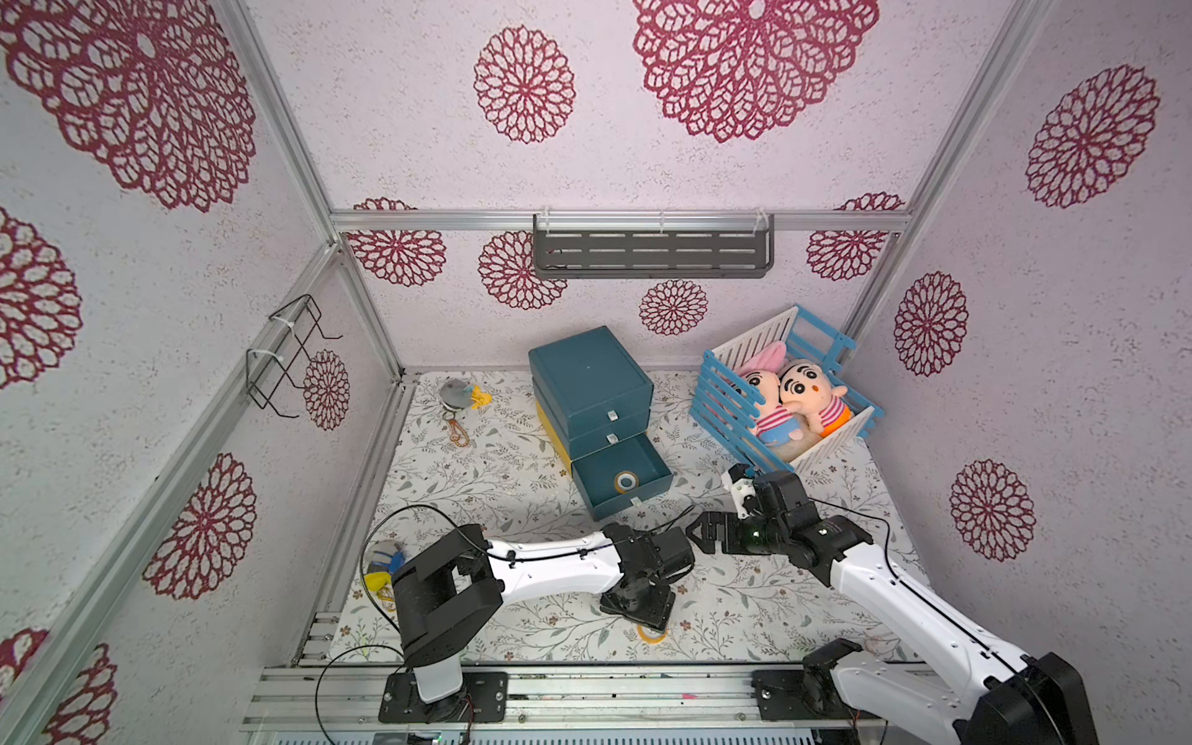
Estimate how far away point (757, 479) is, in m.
0.670
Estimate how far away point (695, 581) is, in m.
0.880
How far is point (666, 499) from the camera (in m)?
0.996
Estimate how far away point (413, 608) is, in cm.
46.4
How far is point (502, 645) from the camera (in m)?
0.811
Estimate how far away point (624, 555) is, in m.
0.583
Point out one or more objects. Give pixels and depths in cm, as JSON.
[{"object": "yellow tape roll", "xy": [624, 482], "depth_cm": 101.2}, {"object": "teal drawer cabinet", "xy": [594, 400], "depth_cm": 86.9}, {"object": "blue white toy crib", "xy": [773, 393], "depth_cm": 98.8}, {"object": "pink plush doll", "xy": [775, 421], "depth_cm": 98.1}, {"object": "red beaded keychain strap", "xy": [457, 434], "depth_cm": 110.4}, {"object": "grey plush duck toy", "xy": [455, 392], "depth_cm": 109.9}]
